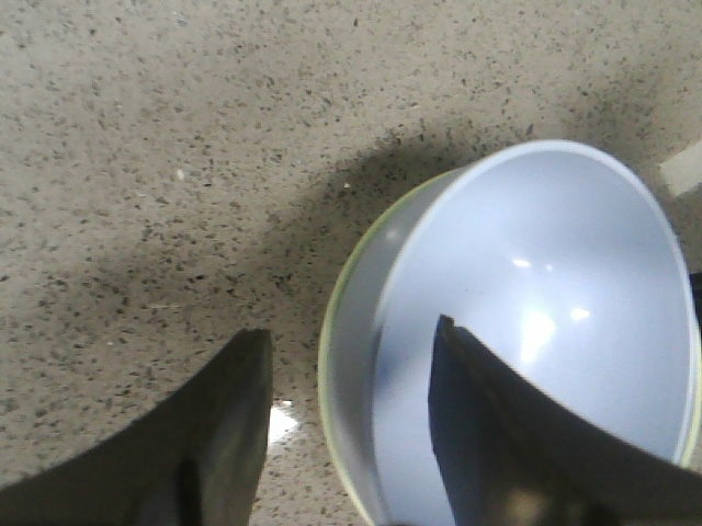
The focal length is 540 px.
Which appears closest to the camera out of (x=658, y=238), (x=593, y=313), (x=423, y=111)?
(x=658, y=238)

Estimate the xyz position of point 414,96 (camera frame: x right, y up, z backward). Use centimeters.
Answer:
(2.6, 6.0, -23.0)

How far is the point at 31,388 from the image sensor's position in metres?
0.185

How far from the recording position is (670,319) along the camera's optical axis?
0.623 ft

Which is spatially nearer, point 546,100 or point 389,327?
point 389,327

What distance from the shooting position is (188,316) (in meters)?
0.199

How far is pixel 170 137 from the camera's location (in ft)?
0.668

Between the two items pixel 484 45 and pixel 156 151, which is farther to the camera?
pixel 484 45

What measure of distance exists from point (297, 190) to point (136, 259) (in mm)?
65

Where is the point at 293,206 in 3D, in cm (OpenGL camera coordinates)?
(-2.3, 1.3, -21.2)

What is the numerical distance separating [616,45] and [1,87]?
26.1cm

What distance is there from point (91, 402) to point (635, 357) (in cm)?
19.6

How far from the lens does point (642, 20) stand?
0.263 metres

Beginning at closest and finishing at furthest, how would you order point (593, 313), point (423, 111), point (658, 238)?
1. point (658, 238)
2. point (593, 313)
3. point (423, 111)

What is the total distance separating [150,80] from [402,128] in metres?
0.100

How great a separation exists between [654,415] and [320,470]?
0.122 meters

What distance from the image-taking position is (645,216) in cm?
18.1

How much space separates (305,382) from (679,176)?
20.1 cm

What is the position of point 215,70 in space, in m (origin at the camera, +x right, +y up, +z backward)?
(-0.053, 0.065, -0.210)

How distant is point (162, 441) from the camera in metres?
0.074

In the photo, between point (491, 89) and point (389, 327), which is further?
point (491, 89)

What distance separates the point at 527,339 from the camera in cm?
22.1

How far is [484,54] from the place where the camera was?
0.240 metres
